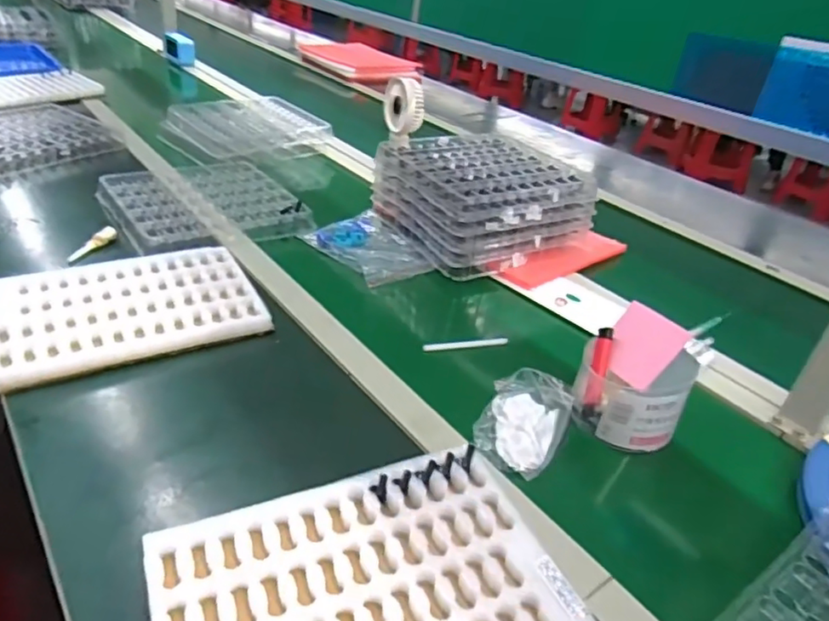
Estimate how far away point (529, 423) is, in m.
0.578
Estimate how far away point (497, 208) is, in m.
0.907
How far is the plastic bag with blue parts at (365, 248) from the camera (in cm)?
90.4
